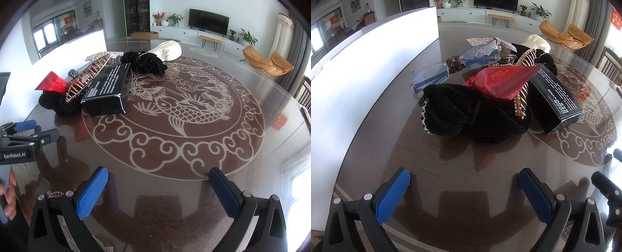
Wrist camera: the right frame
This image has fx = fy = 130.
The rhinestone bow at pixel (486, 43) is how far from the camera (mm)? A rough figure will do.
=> 166 mm
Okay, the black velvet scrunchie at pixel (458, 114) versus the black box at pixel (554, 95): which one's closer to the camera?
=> the black velvet scrunchie
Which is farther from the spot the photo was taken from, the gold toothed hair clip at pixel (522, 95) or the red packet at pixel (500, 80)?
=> the gold toothed hair clip
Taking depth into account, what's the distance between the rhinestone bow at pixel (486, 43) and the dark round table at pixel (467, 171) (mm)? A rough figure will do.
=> 177 mm
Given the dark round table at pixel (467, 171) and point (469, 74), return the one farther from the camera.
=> point (469, 74)
